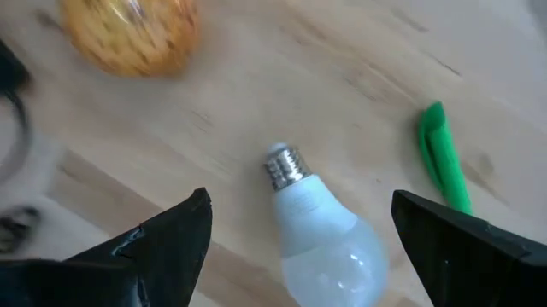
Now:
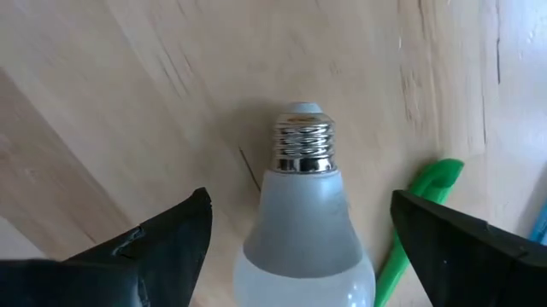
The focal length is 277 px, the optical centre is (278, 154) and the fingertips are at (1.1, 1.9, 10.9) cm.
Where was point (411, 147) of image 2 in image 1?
[394, 116]
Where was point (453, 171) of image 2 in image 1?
[436, 114]
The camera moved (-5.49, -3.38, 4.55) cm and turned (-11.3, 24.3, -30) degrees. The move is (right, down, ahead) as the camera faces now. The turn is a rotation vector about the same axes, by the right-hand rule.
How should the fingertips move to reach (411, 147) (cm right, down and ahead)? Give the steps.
Same point in image 1: (394, 116)
Lens distortion: small
With the camera's turn undone = (394, 116) rotated by (11.3, -24.3, 30) degrees = (293, 97)
Parallax in x = 293 - 411 = -118 px
Pixels from centre = 293 - 278 = 15 px
Depth = (focal length * move right - pixels from centre * move ahead) / parallax = (277 * (-5.49) - 15 * 4.55) / (-118) = (-1520.73 - 68.25) / (-118) = -1588.98 / (-118) = 13.5 cm
Right of the camera = (x - centre x) * depth / focal length = (411 - 278) * 13.5 / 277 = 6.5 cm
Down from the camera = (y - centre y) * depth / focal length = (147 - 154) * 13.5 / 277 = -0.3 cm
Offset = (right, down, depth) - fingertips = (6.5, -0.3, 13.5) - (1.1, 1.9, 10.9) = (5.4, -2.2, 2.6) cm
Between the fingers? no
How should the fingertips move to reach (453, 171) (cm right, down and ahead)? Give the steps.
Same point in image 1: (436, 114)
Lens distortion: small
With the camera's turn undone = (436, 114) rotated by (11.3, -24.3, 30) degrees = (322, 115)
Parallax in x = 322 - 453 = -131 px
Pixels from centre = 322 - 278 = 44 px
Depth = (focal length * move right - pixels from centre * move ahead) / parallax = (277 * (-5.49) - 44 * 4.55) / (-131) = (-1520.73 - 200.2) / (-131) = -1720.93 / (-131) = 13.1 cm
Right of the camera = (x - centre x) * depth / focal length = (453 - 278) * 13.1 / 277 = 8.3 cm
Down from the camera = (y - centre y) * depth / focal length = (171 - 154) * 13.1 / 277 = 0.8 cm
Offset = (right, down, depth) - fingertips = (8.3, 0.8, 13.1) - (1.1, 1.9, 10.9) = (7.2, -1.1, 2.2) cm
Between the fingers? no
